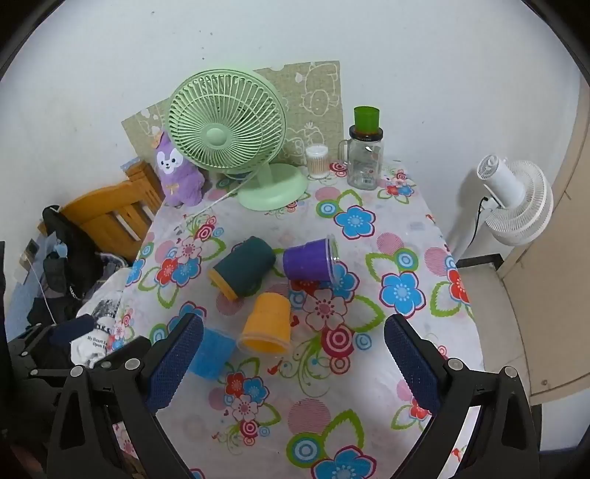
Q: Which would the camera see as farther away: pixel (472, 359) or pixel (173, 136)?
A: That would be pixel (173, 136).
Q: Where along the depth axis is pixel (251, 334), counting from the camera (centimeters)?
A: Roughly 26.3 cm.
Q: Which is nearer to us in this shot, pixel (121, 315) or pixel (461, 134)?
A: Going with pixel (121, 315).
